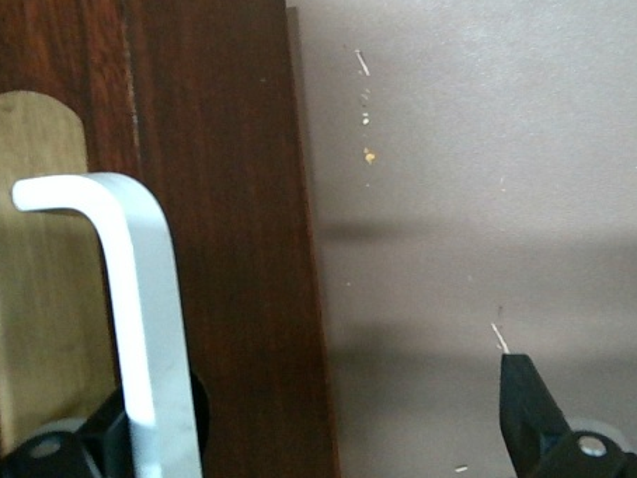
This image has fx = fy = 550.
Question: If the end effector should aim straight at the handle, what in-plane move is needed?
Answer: 4.3 cm left and 5.4 cm up.

